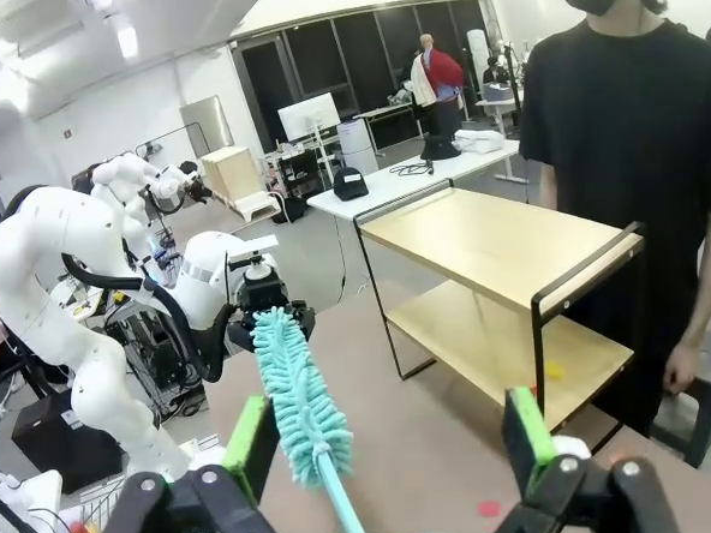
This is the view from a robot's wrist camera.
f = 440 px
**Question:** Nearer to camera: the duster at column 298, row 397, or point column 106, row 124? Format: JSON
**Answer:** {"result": "duster at column 298, row 397"}

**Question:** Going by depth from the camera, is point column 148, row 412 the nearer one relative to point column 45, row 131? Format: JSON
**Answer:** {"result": true}

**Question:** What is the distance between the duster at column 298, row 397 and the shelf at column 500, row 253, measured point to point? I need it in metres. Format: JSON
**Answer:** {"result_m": 0.291}

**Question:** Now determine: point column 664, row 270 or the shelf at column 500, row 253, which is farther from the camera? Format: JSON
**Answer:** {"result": "point column 664, row 270"}

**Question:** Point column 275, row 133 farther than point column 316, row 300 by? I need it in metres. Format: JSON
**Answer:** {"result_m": 3.377}

